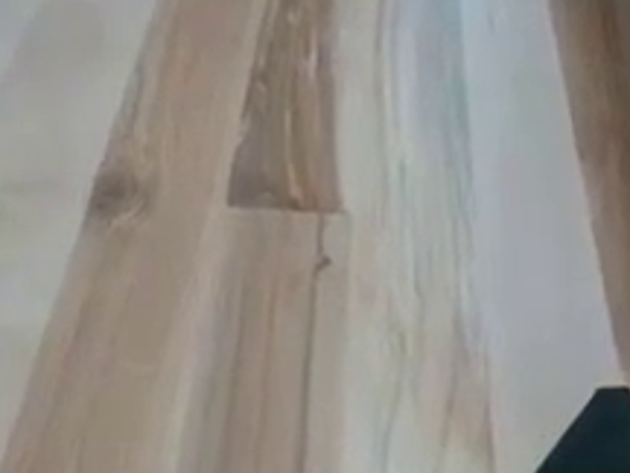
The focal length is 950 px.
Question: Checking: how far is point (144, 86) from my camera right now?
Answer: The camera is separated from point (144, 86) by 38.9 cm.

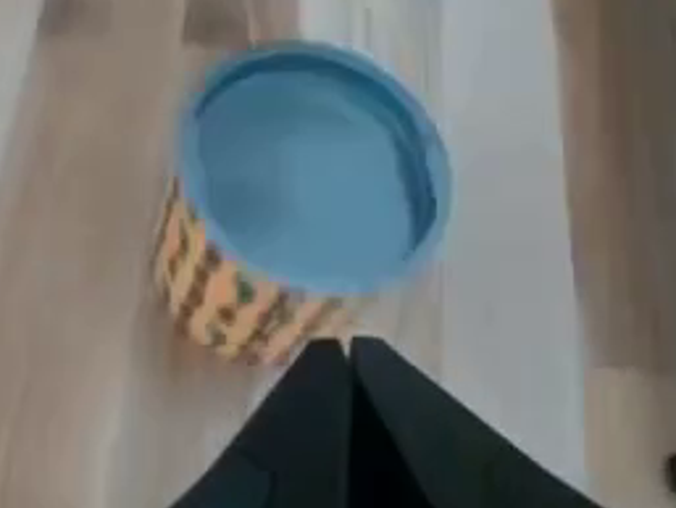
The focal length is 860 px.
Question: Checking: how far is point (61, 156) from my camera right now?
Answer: The camera is separated from point (61, 156) by 23.3 cm.

